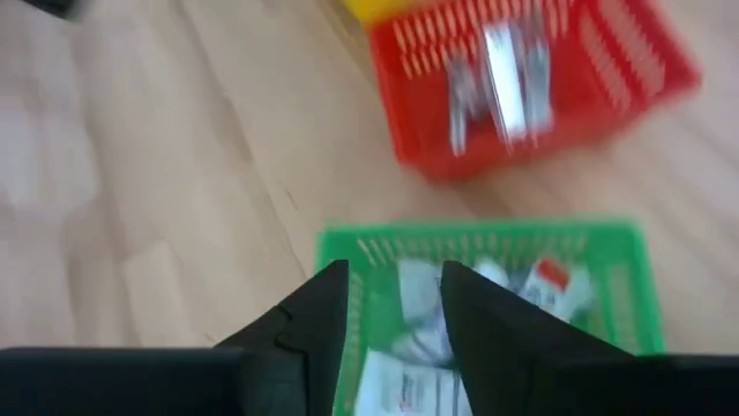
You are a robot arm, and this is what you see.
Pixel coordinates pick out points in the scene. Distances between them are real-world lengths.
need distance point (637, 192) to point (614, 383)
21.8 cm
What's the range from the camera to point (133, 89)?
35.6 cm
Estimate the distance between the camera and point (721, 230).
20.0 cm
